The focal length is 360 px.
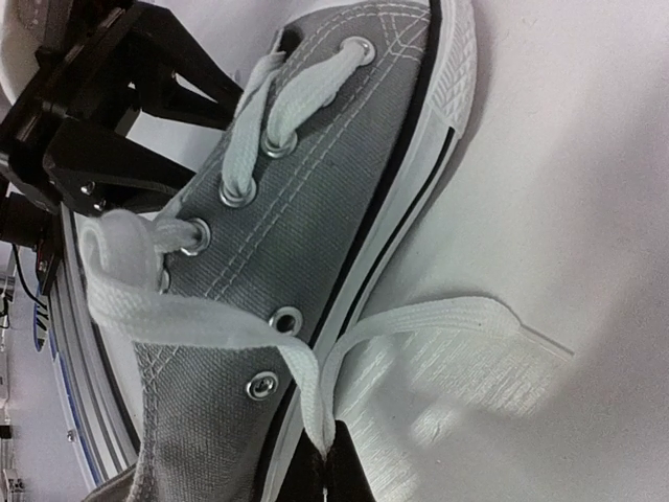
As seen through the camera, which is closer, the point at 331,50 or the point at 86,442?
the point at 331,50

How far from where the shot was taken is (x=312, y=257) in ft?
0.288

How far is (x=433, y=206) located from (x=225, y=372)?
82 mm

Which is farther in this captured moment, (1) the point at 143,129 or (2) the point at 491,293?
(1) the point at 143,129

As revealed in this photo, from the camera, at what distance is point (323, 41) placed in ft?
0.274

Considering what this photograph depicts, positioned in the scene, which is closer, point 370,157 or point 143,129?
point 370,157

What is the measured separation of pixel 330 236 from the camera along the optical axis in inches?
3.49

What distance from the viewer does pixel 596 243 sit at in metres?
0.083

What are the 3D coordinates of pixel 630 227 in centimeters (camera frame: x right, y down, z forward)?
(8.7, -0.7, 7.8)

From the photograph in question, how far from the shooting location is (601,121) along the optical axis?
8.6 centimetres

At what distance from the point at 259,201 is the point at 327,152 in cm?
2.0

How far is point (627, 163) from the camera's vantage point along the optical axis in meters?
0.080

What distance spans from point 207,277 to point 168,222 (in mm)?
15

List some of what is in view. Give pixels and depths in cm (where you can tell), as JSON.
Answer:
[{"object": "white sole", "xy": [434, 116], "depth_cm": 9.5}, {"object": "lace", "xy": [210, 327]}]

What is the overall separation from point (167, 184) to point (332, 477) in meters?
0.112

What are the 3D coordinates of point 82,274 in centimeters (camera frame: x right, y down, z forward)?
(-23.4, 2.2, 29.0)

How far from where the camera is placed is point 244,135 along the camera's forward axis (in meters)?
0.080

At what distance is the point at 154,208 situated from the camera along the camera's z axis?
0.153 meters
